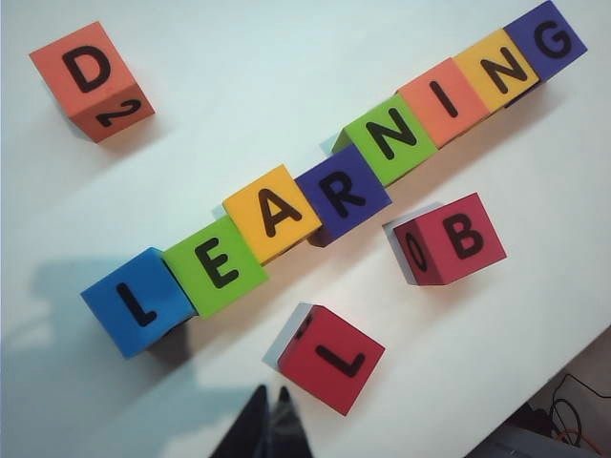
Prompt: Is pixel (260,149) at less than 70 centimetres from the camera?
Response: yes

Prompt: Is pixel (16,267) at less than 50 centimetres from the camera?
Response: yes

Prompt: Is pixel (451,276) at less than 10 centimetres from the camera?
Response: no

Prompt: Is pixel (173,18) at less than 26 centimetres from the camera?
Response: no

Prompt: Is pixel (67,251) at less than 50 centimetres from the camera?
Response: yes

